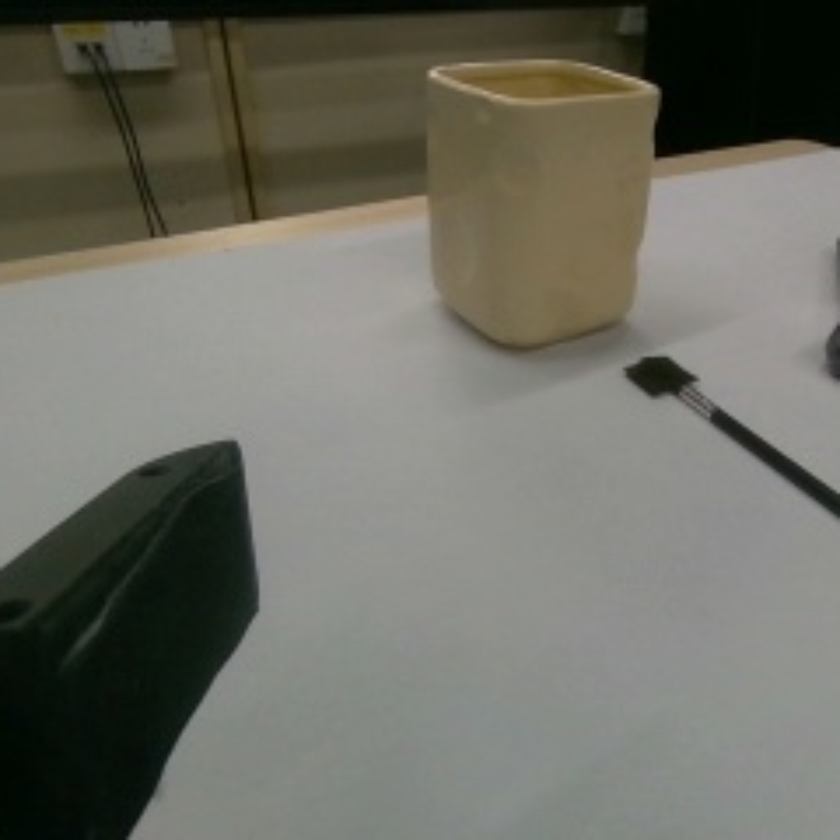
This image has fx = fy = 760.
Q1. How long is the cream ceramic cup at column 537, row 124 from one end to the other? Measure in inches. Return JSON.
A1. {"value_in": 5.3}

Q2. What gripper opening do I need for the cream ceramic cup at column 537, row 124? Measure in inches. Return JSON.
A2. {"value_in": 3.7}

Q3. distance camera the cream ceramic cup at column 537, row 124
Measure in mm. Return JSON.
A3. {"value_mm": 285}

